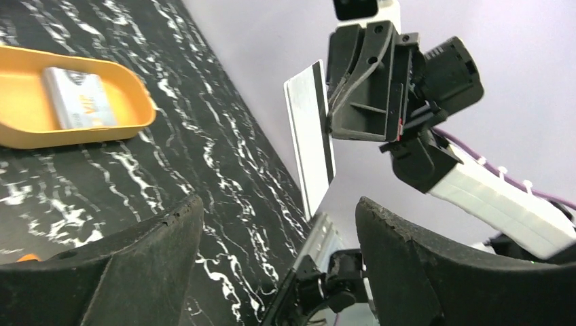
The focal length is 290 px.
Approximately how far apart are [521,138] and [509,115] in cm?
5.7

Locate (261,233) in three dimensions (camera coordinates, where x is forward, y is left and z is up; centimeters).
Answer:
(56.2, 4.0, -12.9)

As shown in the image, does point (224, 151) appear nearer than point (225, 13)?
Yes

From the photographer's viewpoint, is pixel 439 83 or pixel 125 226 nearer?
pixel 439 83

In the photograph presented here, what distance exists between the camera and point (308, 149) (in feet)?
0.56

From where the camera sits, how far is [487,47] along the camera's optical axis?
22.29 inches

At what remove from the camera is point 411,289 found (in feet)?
0.28

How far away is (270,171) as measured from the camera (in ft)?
2.26

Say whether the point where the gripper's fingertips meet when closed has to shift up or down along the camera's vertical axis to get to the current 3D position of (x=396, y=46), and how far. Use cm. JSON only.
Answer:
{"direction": "up", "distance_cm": 12.2}

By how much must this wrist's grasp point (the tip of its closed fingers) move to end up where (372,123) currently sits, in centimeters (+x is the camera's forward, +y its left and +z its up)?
(10.0, -7.9, 5.3)

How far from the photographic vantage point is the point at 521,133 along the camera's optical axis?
1.941 ft

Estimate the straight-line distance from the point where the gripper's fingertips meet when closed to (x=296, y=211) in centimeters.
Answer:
56.1

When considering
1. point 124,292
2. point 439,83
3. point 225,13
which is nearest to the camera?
point 124,292

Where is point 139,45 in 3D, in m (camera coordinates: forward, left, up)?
(0.522, 0.257, 0.215)

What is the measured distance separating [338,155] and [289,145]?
13.0 centimetres

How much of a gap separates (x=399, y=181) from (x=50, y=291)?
729mm

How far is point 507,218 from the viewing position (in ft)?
1.17

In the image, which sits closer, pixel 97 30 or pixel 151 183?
pixel 151 183

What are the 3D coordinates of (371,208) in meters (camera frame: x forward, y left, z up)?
(0.124, -0.037, -0.018)

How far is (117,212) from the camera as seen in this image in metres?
0.35

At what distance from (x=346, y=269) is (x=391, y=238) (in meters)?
0.43

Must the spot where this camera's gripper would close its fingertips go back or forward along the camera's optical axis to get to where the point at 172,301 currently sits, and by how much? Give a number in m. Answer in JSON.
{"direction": "back", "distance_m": 0.041}

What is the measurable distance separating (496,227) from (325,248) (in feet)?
1.37

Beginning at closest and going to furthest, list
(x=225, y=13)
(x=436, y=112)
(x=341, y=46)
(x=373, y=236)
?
(x=373, y=236) → (x=341, y=46) → (x=436, y=112) → (x=225, y=13)

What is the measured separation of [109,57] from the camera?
454mm

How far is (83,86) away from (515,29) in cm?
72.5

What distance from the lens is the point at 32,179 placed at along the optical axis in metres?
0.30
